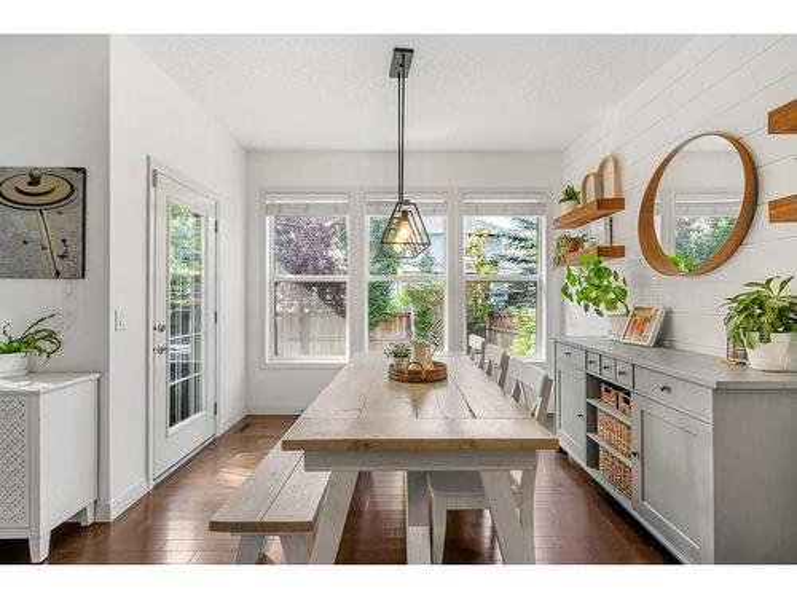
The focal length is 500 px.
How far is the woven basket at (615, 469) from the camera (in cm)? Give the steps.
Edges: (599, 447), (630, 498)
Actual size ≈ 32.9 cm
Size in pixels = sqrt((630 - 599)^2 + (498 - 447)^2) = 60 px
Depth = focal length * actual size / size in pixels = 500 * 32.9 / 60 = 274.2 cm
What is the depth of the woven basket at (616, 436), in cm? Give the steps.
Edges: (598, 410), (630, 456)
Actual size ≈ 30.6 cm
Size in pixels = sqrt((630 - 598)^2 + (456 - 410)^2) = 56 px
Depth = focal length * actual size / size in pixels = 500 * 30.6 / 56 = 273.2 cm
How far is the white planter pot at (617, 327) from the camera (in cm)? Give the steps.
Edges: (617, 314), (617, 340)
Actual size ≈ 17.2 cm
Size in pixels = 340 - 314 = 26 px
Depth = focal length * actual size / size in pixels = 500 * 17.2 / 26 = 330.8 cm
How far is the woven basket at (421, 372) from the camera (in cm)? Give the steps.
Edges: (387, 375), (447, 371)
Actual size ≈ 29.5 cm
Size in pixels = sqrt((447 - 387)^2 + (375 - 371)^2) = 60 px
Depth = focal length * actual size / size in pixels = 500 * 29.5 / 60 = 245.8 cm
